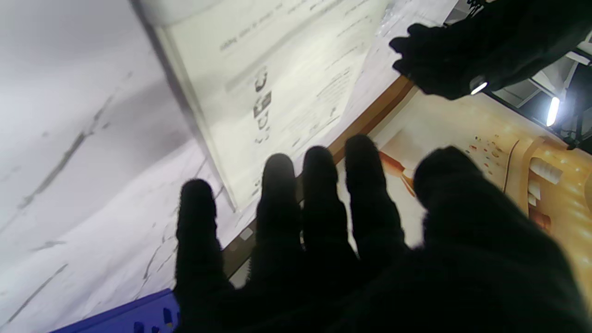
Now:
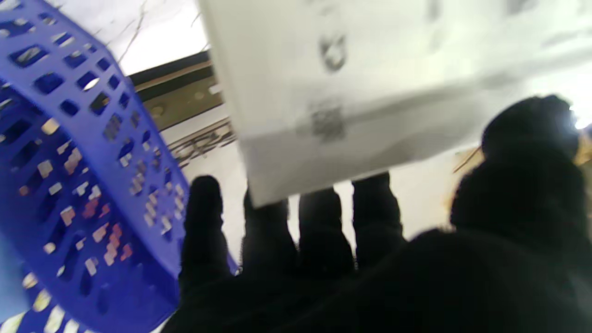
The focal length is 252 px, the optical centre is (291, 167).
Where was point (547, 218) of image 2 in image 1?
on the gripper
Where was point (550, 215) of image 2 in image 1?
on the gripper
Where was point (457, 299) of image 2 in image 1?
on the gripper
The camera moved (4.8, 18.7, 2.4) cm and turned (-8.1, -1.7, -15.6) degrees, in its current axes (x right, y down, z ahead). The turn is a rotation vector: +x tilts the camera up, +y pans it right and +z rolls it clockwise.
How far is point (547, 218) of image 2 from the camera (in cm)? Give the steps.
Same point in image 1: it moves with the camera, so can't triangulate
Estimated depth ≈ 5.1 cm
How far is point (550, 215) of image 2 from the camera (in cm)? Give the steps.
Same point in image 1: it moves with the camera, so can't triangulate
Estimated depth ≈ 5.2 cm
